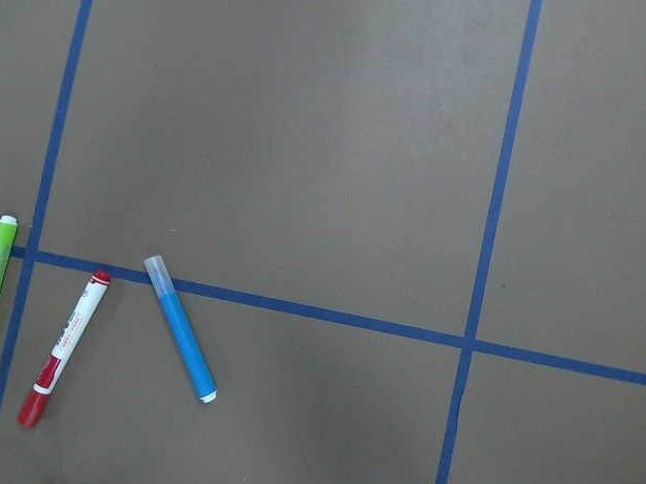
1. Range to the point at (429, 444)?
about 0.426 m
2. Please give distance of the point at (430, 175) from the point at (429, 444).
about 0.238 m
3. depth of the point at (586, 87)
about 0.446 m
